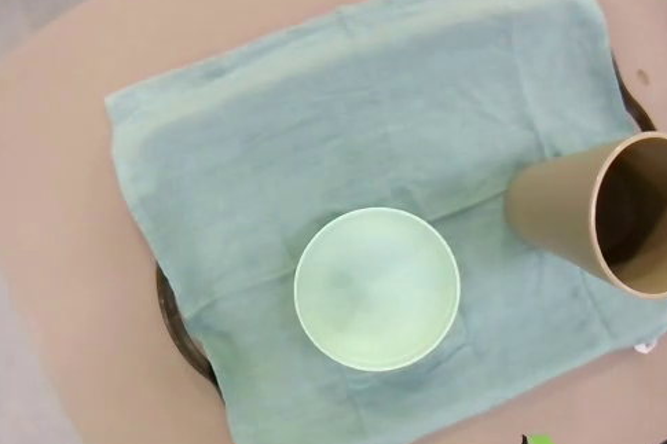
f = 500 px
The real-world width of the bowl near 376,274 is close to 11.6 cm.
Comparing the tan cup and the bowl near 376,274, the smaller distance from the camera belongs to the tan cup.
In the real scene, the bowl near 376,274 and the tan cup near 658,198 are separated by 20.4 cm, point to point.
